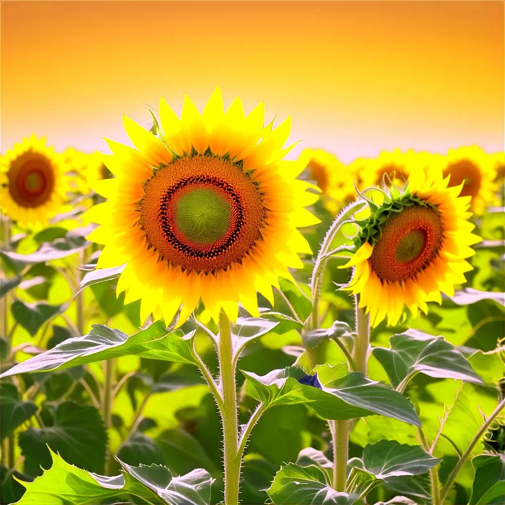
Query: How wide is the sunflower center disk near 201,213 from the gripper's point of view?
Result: The sunflower center disk near 201,213 has a width of 105 mm.
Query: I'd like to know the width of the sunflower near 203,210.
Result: The sunflower near 203,210 is roughly 203 mm across.
